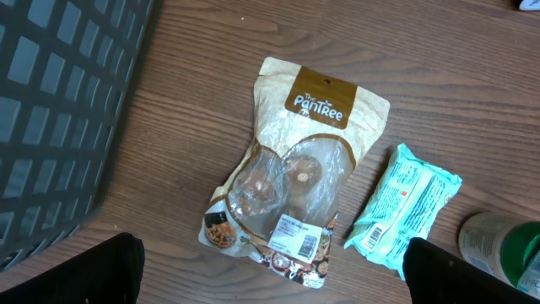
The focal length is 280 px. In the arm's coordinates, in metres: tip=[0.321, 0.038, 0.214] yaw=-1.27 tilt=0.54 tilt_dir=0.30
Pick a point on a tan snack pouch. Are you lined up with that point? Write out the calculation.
Tan snack pouch: pixel (268, 220)
Where the gripper would land: (270, 200)
Offset right in the picture: about -0.001 m
Offset up in the picture: about -0.021 m
Picture right, in the arm's axes = (cos(yaw), sin(yaw)) = (cos(-1.27), sin(-1.27)) = (0.296, -0.955)
Picture up, in the arm's axes = (-sin(yaw), cos(yaw)) = (0.955, 0.296)
Move = offset right * picture right + offset up * picture up = -0.001 * (0.296, -0.955) + (-0.021) * (0.955, 0.296) = (-0.020, -0.005) m
New position = tip + move = (0.321, 0.038) + (-0.020, -0.005) = (0.301, 0.033) m
Length of the move = sqrt((-0.020)^2 + (-0.005)^2) = 0.021 m
Lined up (within 0.02 m)? 0.021 >= 0.02, so no
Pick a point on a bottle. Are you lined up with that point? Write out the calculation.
Bottle: pixel (499, 237)
Where the gripper would land: (270, 200)
Offset right in the picture: about 0.218 m
Offset up in the picture: about -0.031 m
Picture right, in the arm's axes = (cos(yaw), sin(yaw)) = (cos(-1.27), sin(-1.27)) = (0.296, -0.955)
Picture up, in the arm's axes = (-sin(yaw), cos(yaw)) = (0.955, 0.296)
Move = offset right * picture right + offset up * picture up = 0.218 * (0.296, -0.955) + (-0.031) * (0.955, 0.296) = (0.035, -0.217) m
New position = tip + move = (0.321, 0.038) + (0.035, -0.217) = (0.356, -0.179) m
Length of the move = sqrt(0.035^2 + (-0.217)^2) = 0.220 m
Lined up (within 0.02 m)? 0.220 >= 0.02, so no
